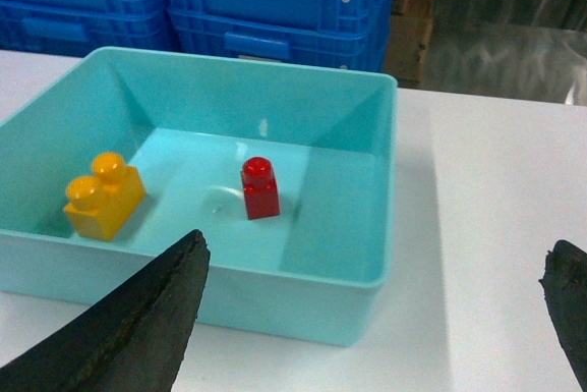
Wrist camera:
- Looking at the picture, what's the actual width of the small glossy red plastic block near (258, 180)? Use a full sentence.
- The estimated width of the small glossy red plastic block near (258, 180) is 29 mm.
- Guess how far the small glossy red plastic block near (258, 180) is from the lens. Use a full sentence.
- From the viewpoint of this photo, the small glossy red plastic block near (258, 180) is 361 mm away.
